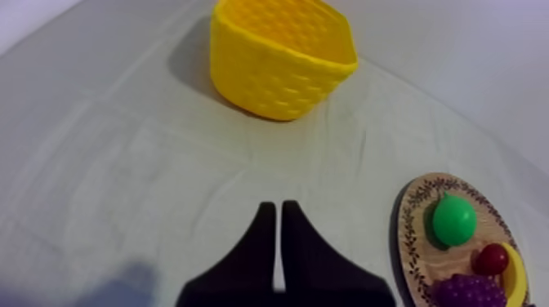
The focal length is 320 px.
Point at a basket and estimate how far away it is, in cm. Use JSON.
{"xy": [283, 58], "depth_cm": 33.6}
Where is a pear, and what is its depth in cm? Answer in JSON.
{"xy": [453, 221], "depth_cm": 37.0}
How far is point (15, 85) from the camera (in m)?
0.312
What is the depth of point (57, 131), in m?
0.303
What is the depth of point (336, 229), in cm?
35.5
